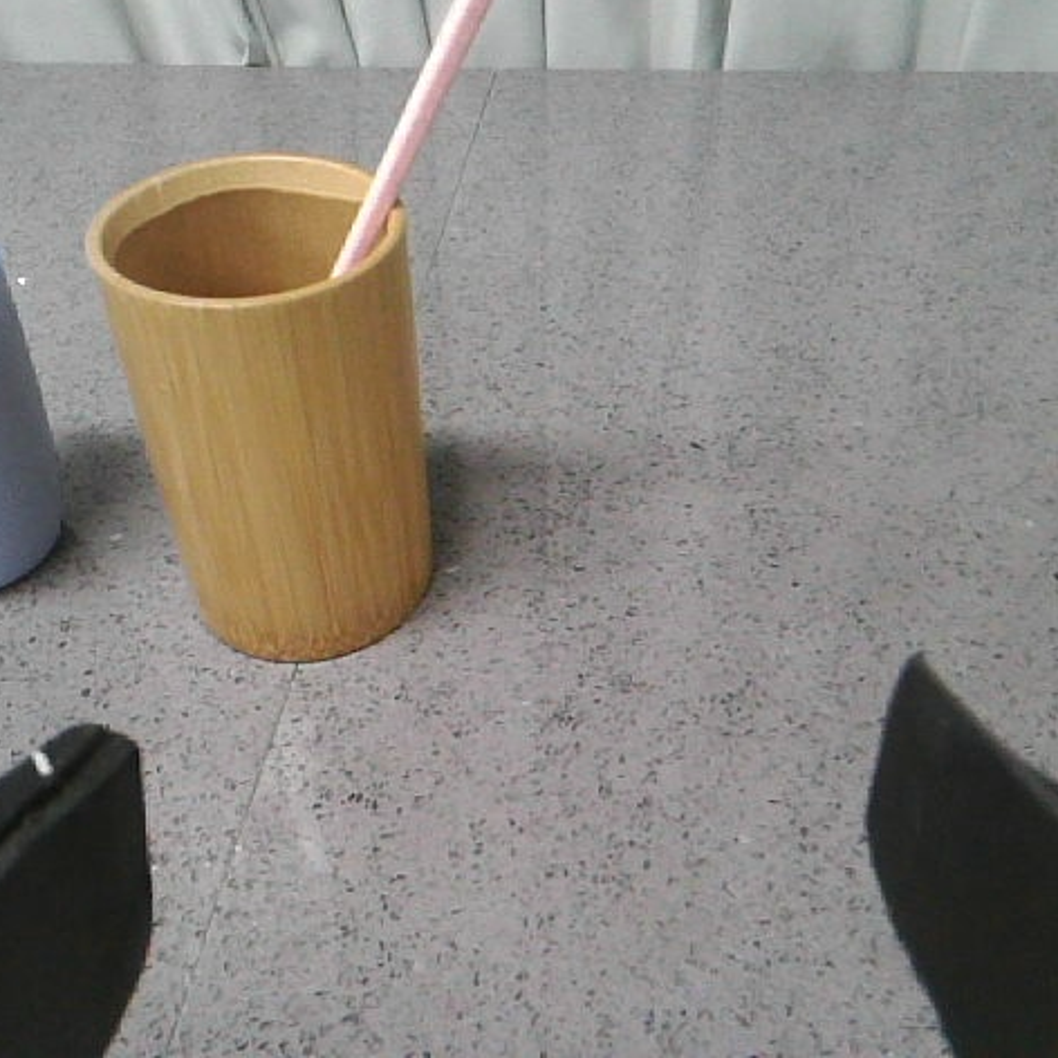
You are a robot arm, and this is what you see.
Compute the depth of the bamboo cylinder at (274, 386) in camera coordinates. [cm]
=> In camera coordinates, the bamboo cylinder at (274, 386) has a depth of 27.6 centimeters.
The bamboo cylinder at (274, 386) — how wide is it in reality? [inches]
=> In reality, the bamboo cylinder at (274, 386) is 3.0 inches wide.
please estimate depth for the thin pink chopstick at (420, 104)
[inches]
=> The thin pink chopstick at (420, 104) appears at a camera distance of 11.0 inches.
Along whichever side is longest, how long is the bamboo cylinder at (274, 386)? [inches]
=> The actual length of the bamboo cylinder at (274, 386) is close to 5.9 inches.
